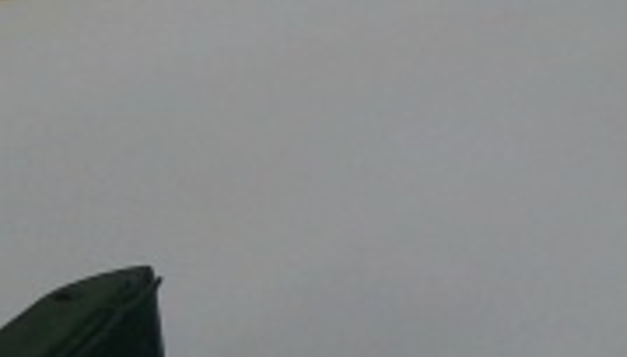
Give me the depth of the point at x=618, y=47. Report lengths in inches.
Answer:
about 11.8 inches
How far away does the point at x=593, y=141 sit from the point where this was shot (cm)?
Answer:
about 25.0 centimetres
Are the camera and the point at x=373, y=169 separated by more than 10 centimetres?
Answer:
yes
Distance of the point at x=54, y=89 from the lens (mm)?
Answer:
about 315 millimetres
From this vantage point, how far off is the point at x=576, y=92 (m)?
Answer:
about 0.275 metres
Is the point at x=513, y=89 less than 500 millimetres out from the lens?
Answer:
yes
